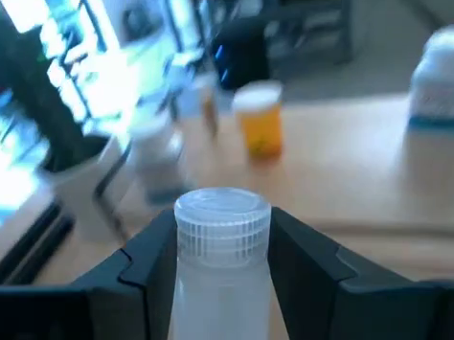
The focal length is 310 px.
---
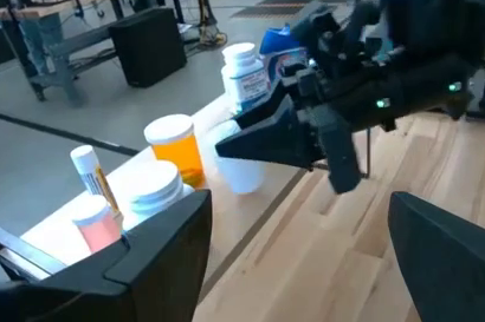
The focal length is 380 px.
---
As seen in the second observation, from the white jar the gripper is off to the right.
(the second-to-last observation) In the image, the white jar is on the right.
